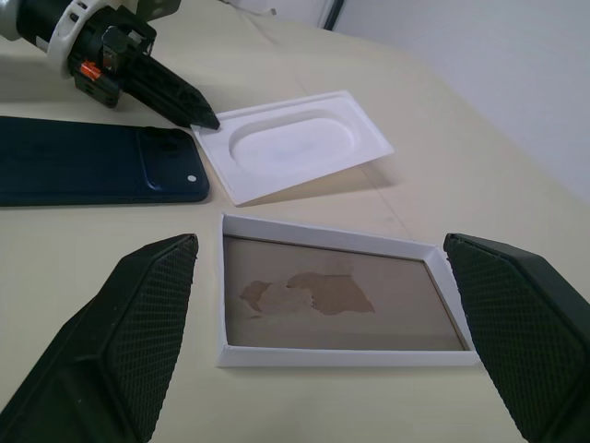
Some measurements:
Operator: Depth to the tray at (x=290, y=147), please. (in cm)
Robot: 33.6 cm
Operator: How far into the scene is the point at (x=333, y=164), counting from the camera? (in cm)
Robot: 32.7 cm
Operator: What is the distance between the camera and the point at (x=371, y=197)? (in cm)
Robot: 33.1 cm
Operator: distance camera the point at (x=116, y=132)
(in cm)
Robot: 26.7 cm
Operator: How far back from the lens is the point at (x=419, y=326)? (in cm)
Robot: 23.9 cm
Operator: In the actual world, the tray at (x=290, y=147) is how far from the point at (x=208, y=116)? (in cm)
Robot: 7.9 cm
